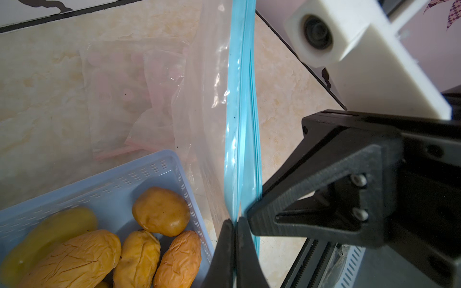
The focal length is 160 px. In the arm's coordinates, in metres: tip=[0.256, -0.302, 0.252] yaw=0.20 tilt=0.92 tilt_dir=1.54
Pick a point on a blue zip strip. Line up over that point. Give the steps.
Blue zip strip: pixel (240, 125)
Spot straight below the gripper: (201, 220)
Offset right in the picture ~ -0.006 m, ignoring height (the point only appears right of the landing spot because of the viewpoint)
Offset up in the picture ~ 0.045 m
Picture right, in the arm's axes = (cos(yaw), sin(yaw)) = (cos(0.20), sin(0.20)) = (0.980, 0.199)
Picture up, in the arm's axes = (-sin(yaw), cos(yaw)) = (-0.199, 0.980)
Move = offset right * picture right + offset up * picture up = -0.006 * (0.980, 0.199) + 0.045 * (-0.199, 0.980) = (-0.015, 0.043) m
Goal = tip + move = (0.256, -0.302) + (-0.015, 0.043) = (0.241, -0.259) m
Length of the move = sqrt((-0.015)**2 + 0.043**2) = 0.046 m
Lined up to begin with (within 0.02 m)? 0.046 >= 0.02, so no
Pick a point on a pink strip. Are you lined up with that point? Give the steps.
Pink strip: pixel (120, 151)
Spot straight below the gripper: (201, 220)
Offset right in the picture ~ -0.150 m
Offset up in the picture ~ 0.107 m
Picture right, in the arm's axes = (cos(yaw), sin(yaw)) = (cos(0.20), sin(0.20)) = (0.980, 0.199)
Picture up, in the arm's axes = (-sin(yaw), cos(yaw)) = (-0.199, 0.980)
Move = offset right * picture right + offset up * picture up = -0.150 * (0.980, 0.199) + 0.107 * (-0.199, 0.980) = (-0.168, 0.075) m
Goal = tip + move = (0.256, -0.302) + (-0.168, 0.075) = (0.088, -0.227) m
Length of the move = sqrt((-0.168)**2 + 0.075**2) = 0.184 m
Lined up (within 0.02 m)? 0.184 >= 0.02, so no
